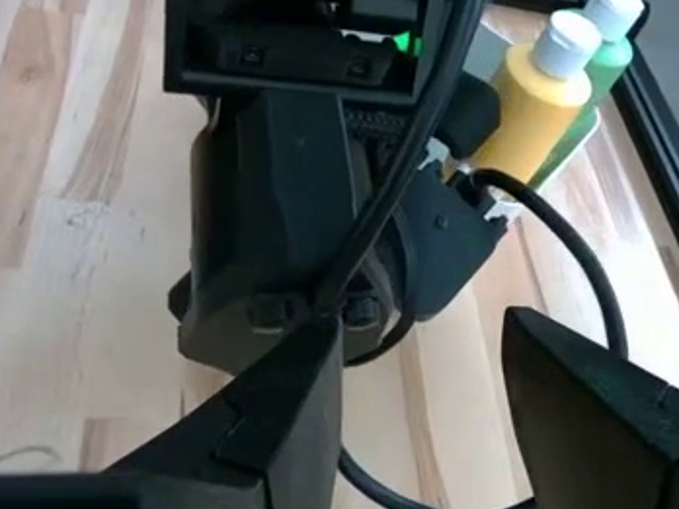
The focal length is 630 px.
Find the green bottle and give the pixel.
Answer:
(605, 32)

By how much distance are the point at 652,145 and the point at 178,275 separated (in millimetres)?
407

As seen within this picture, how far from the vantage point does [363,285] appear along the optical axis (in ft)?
0.570

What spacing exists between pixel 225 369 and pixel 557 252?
307 mm

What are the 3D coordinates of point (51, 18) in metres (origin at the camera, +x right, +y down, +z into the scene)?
(-0.202, -0.166, 0.453)

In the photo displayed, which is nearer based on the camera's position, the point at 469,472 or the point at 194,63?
the point at 194,63

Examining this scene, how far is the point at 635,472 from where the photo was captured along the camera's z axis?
68 millimetres

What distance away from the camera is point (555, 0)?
0.609 meters

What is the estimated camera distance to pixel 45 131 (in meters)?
0.398

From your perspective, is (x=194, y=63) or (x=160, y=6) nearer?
(x=194, y=63)

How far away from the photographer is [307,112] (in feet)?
0.576

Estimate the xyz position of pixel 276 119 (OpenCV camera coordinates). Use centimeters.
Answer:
(-1.7, -3.6, 17.2)

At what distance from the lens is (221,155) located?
182 millimetres

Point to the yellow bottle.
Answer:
(537, 94)

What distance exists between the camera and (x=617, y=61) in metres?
0.347

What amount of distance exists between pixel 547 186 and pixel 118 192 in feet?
1.010

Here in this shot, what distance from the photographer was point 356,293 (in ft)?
0.573

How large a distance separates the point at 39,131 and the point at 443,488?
31.6cm

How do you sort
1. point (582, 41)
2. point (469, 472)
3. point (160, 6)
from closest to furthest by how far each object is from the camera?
point (582, 41)
point (469, 472)
point (160, 6)
